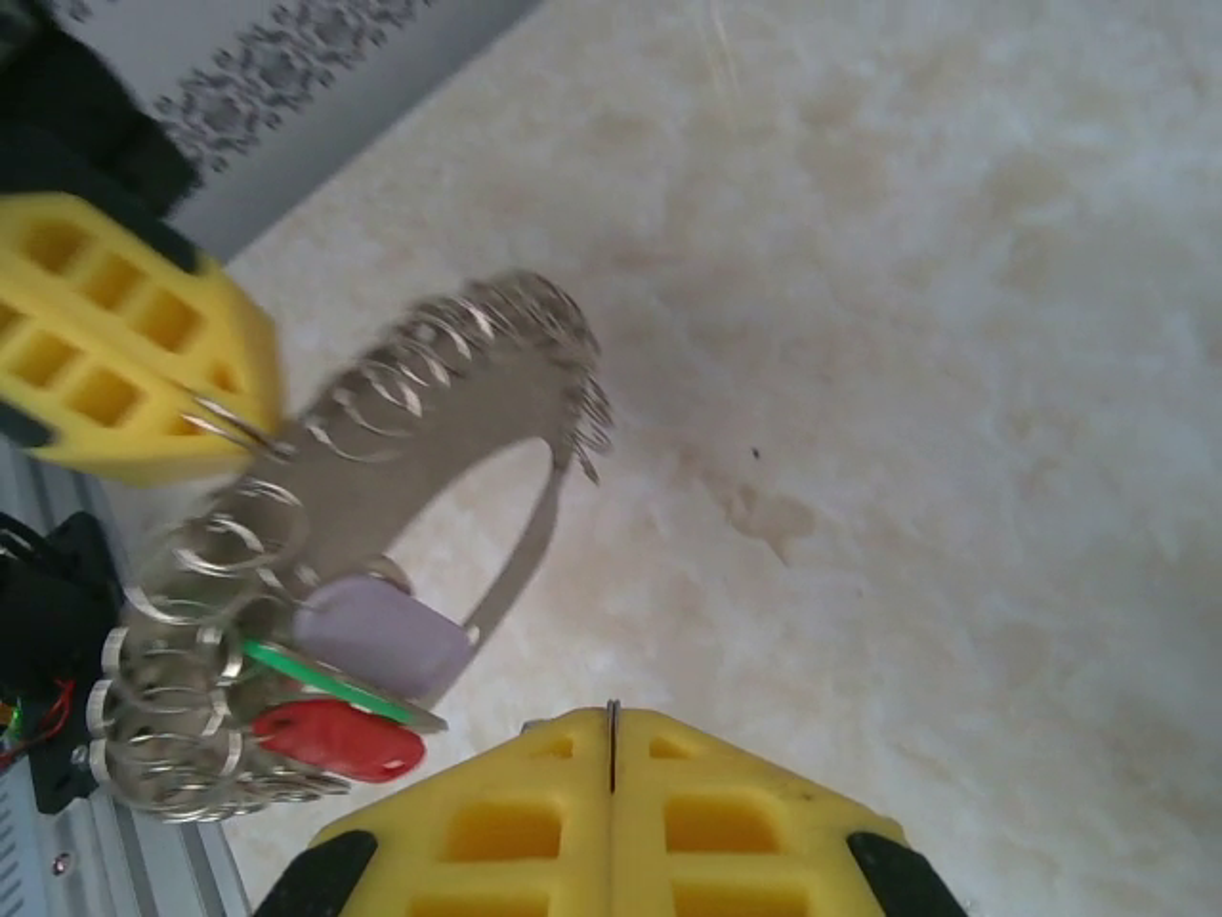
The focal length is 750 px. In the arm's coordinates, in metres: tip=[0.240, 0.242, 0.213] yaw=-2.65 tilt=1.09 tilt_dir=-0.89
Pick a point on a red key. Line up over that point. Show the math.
Red key: pixel (325, 734)
Spot straight below the gripper: (827, 896)
Error right in the picture ≈ -0.086 m
Error up in the picture ≈ 0.022 m
Picture right, in the arm's axes = (cos(yaw), sin(yaw)) = (cos(-2.65), sin(-2.65)) = (-0.882, -0.472)
Picture up, in the arm's axes = (-sin(yaw), cos(yaw)) = (0.472, -0.882)
Move = error right × picture right + error up × picture up = -0.086 × (-0.882, -0.472) + 0.022 × (0.472, -0.882) = (0.086, 0.021) m
New position = tip + move = (0.240, 0.242) + (0.086, 0.021) = (0.326, 0.263) m
Distance to move = √(0.086² + 0.021²) = 0.089 m
Lined up before moving (within 0.02 m)? 0.089 ≥ 0.02, so no
